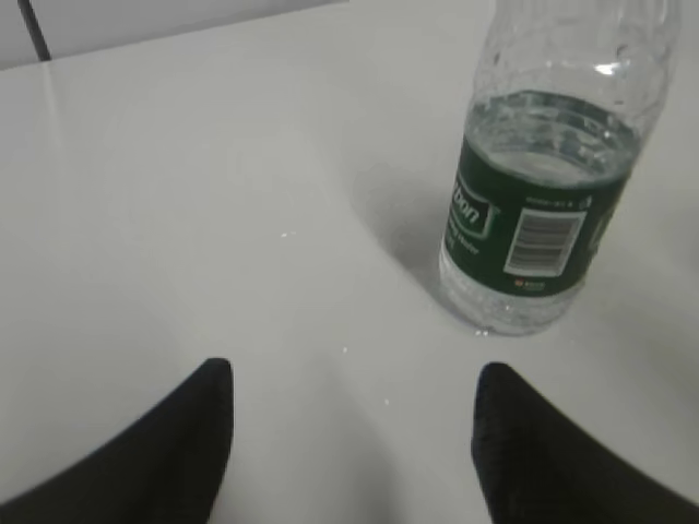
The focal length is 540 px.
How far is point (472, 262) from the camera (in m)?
0.204
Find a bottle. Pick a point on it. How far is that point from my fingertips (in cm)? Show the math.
Where the fingertips would meet: at (359, 385), depth ≈ 12.0 cm
Bottle: at (571, 84), depth ≈ 16.6 cm
Ahead = object depth - fingertip depth = 16.6 - 12.0 = 4.6 cm
Right of the fingertips ≈ 6.6 cm
Down from the fingertips ≈ -8.1 cm
Straight-line distance = sqrt(ahead^2 + right^2 + down^2) = sqrt(4.6^2 + 6.6^2 + (-8.1)^2) = 11.4 cm
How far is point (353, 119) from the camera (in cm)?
35.6
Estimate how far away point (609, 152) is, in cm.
16.7
